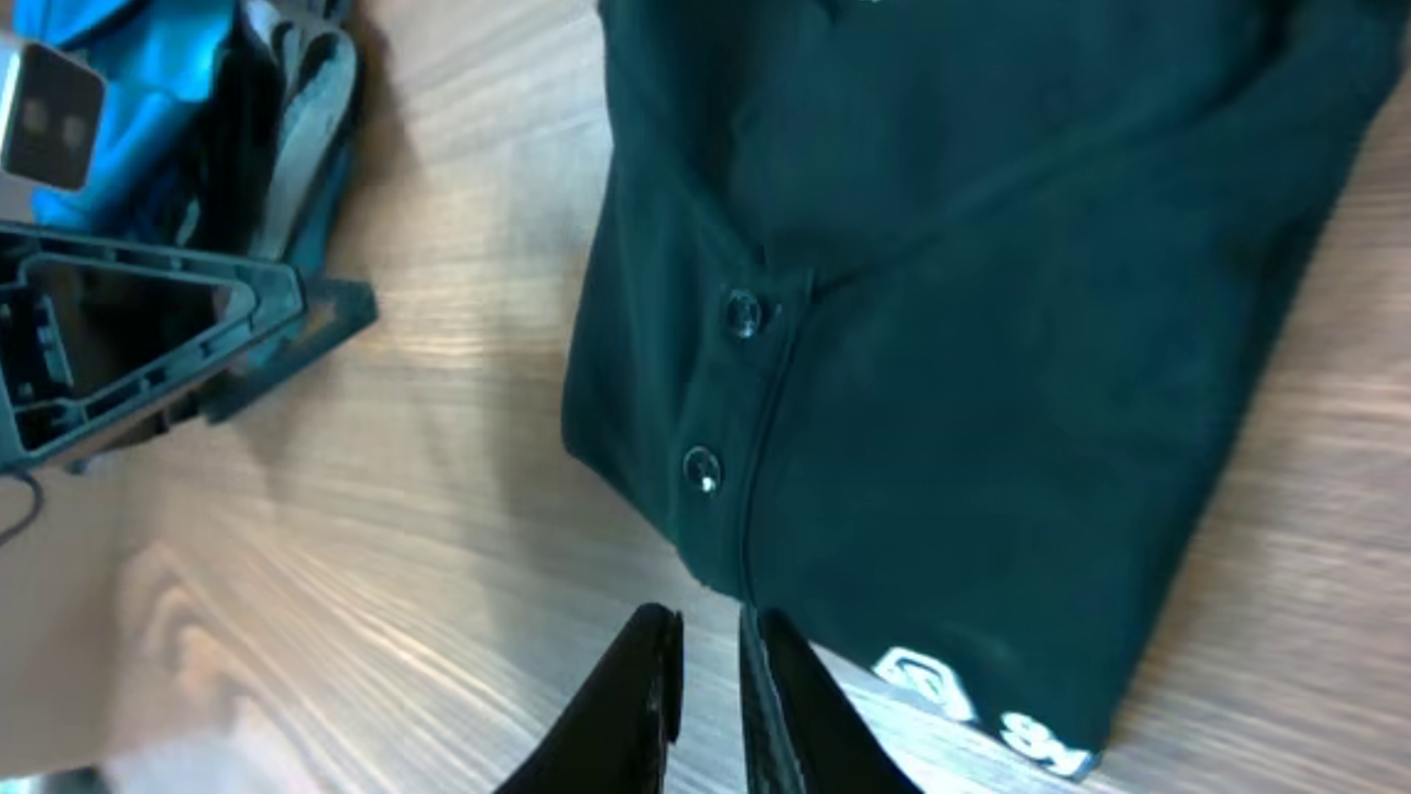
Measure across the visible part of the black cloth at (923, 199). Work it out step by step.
Physical size ≈ 17.8 cm
Edge pixels: (607, 60), (1267, 350)
Size in the image = √((1267 − 607)² + (350 − 60)²) = 721 px
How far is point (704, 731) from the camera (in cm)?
25.9
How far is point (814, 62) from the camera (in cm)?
20.7
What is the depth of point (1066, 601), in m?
0.165
